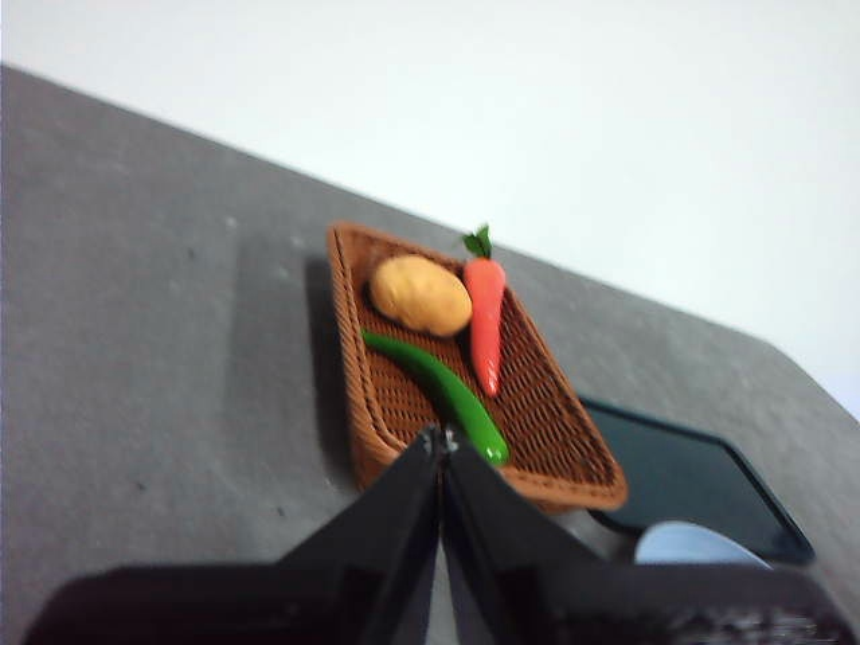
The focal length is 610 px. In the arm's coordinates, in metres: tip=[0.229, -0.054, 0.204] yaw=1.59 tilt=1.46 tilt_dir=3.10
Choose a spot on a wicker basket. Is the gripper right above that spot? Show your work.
Wicker basket: at (565, 444)
Spot straight below the gripper: below the picture
Gap right in the picture ≈ 0.170 m
Gap up in the picture ≈ 0.258 m
Picture right, in the arm's axes = (cos(yaw), sin(yaw)) = (cos(1.59), sin(1.59)) = (-0.019, 1.000)
Picture up, in the arm's axes = (-sin(yaw), cos(yaw)) = (-1.000, -0.019)
Move = gap right · picture right + gap up · picture up = 0.170 · (-0.019, 1.000) + 0.258 · (-1.000, -0.019) = (-0.261, 0.165) m
New position = tip + move = (0.229, -0.054) + (-0.261, 0.165) = (-0.032, 0.111) m
Length of the move = √((-0.261)² + 0.165²) = 0.309 m
Lined up (within 0.02 m)? 0.309 ≥ 0.02, so no
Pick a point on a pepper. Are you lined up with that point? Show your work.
Pepper: at (437, 383)
Spot straight below the gripper: below the picture
Gap right in the picture ≈ 0.069 m
Gap up in the picture ≈ 0.280 m
Picture right, in the arm's axes = (cos(yaw), sin(yaw)) = (cos(1.59), sin(1.59)) = (-0.019, 1.000)
Picture up, in the arm's axes = (-sin(yaw), cos(yaw)) = (-1.000, -0.019)
Move = gap right · picture right + gap up · picture up = 0.069 · (-0.019, 1.000) + 0.280 · (-1.000, -0.019) = (-0.281, 0.064) m
New position = tip + move = (0.229, -0.054) + (-0.281, 0.064) = (-0.052, 0.010) m
Length of the move = √((-0.281)² + 0.064²) = 0.288 m
Lined up (within 0.02 m)? 0.288 ≥ 0.02, so no
